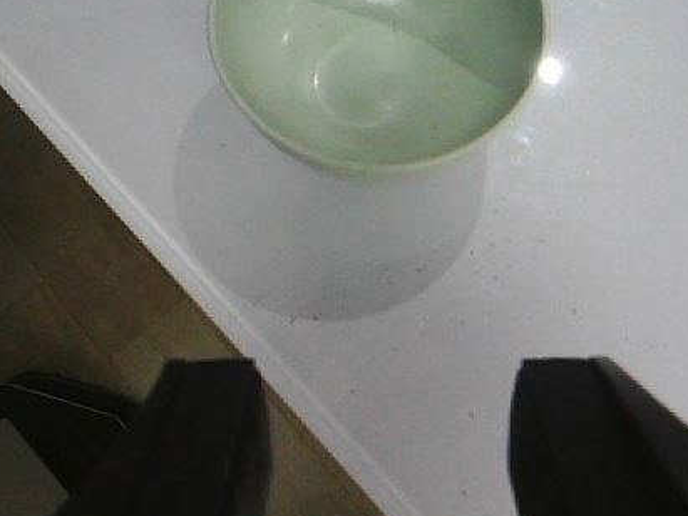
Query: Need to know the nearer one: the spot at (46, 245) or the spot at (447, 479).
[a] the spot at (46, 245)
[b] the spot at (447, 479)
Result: b
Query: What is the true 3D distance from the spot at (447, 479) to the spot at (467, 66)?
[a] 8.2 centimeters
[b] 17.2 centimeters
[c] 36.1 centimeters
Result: b
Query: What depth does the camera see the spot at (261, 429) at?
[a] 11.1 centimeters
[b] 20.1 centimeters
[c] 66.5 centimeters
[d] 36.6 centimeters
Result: a
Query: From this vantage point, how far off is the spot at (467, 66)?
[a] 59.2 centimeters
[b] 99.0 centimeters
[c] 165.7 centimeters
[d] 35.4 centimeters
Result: d
